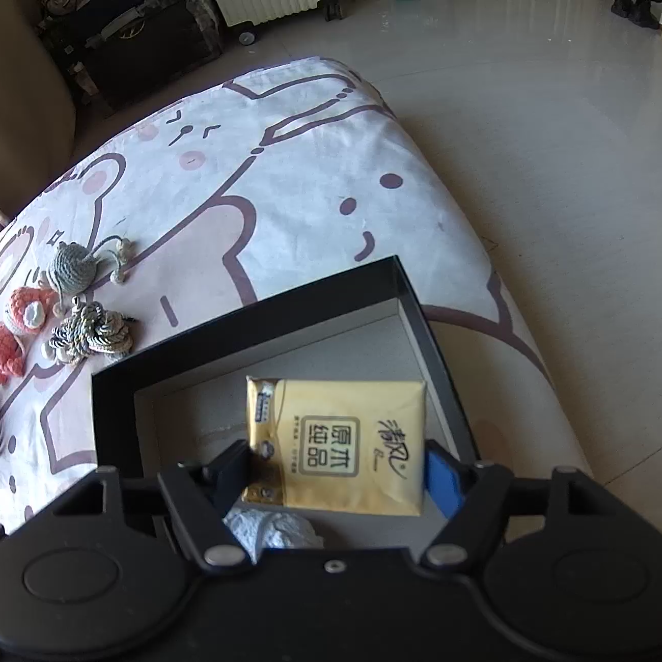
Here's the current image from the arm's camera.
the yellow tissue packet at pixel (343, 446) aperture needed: 60 millimeters.
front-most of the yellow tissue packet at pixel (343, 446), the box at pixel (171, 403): The yellow tissue packet.
